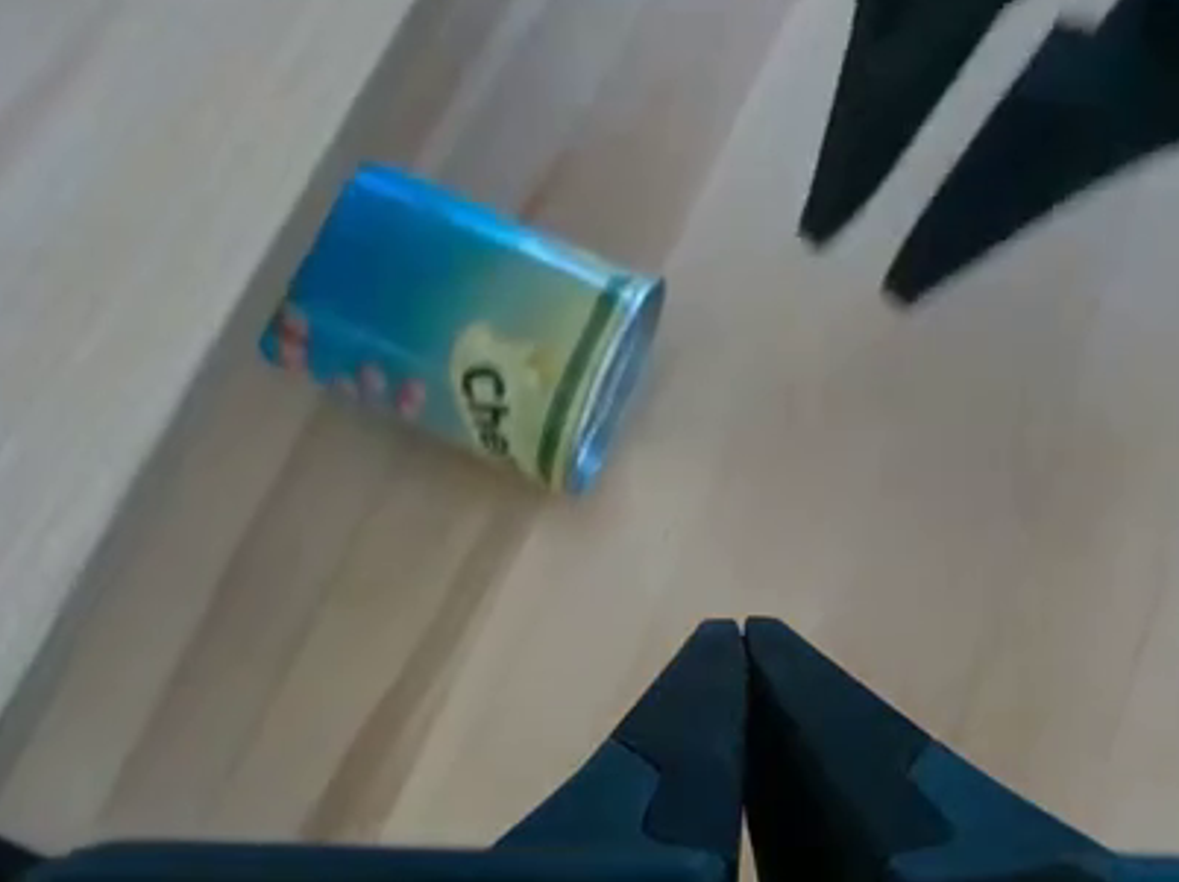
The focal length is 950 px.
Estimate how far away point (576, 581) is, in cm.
29.3
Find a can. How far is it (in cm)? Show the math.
Position in the image: (456, 320)
Opposite edges: (422, 426), (510, 222)
Span in the image = sqrt((510 - 422)^2 + (426 - 222)^2) = 222 px
Actual span ≈ 6.1 cm
Distance = focal length * actual span / span in the image = 950 * 6.1 / 222 = 26.1 cm
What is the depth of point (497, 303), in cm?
24.8
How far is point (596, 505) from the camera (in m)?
0.299
